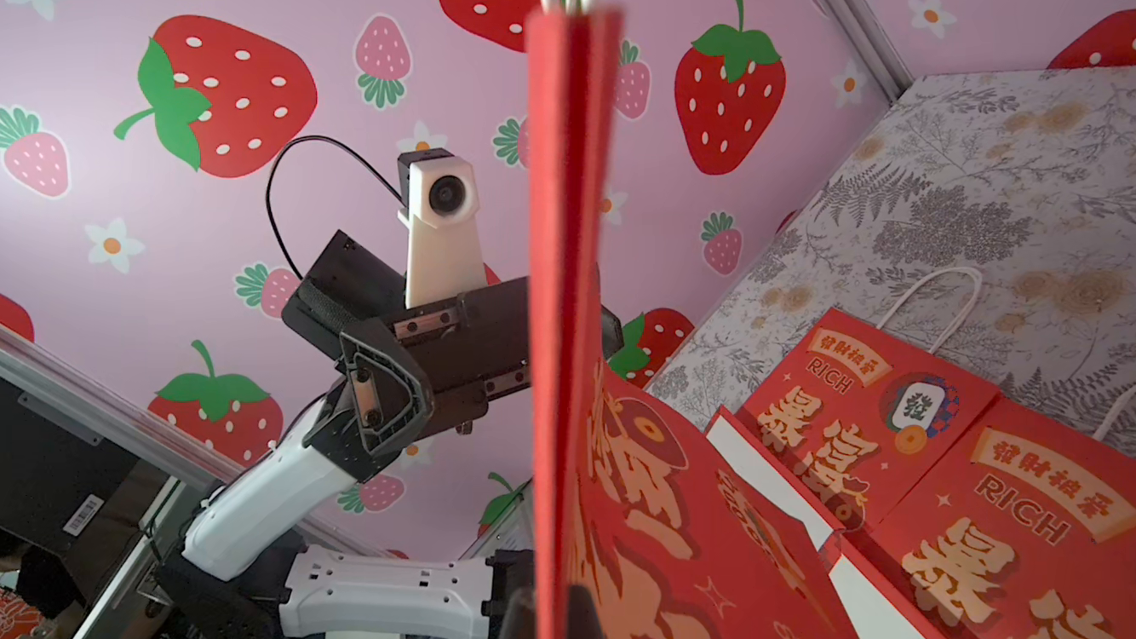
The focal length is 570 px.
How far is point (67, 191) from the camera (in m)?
0.664
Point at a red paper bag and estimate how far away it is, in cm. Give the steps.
Position in the image: (860, 410)
Endpoints: (798, 477), (916, 349)
Apparent span = √((916 - 798)² + (477 - 349)²) = 174 px
Physical span ≈ 15.8 cm
Distance = focal length × physical span / apparent span = 570 × 15.8 / 174 = 51.8 cm
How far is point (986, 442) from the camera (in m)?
0.452
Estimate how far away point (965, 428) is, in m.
0.470
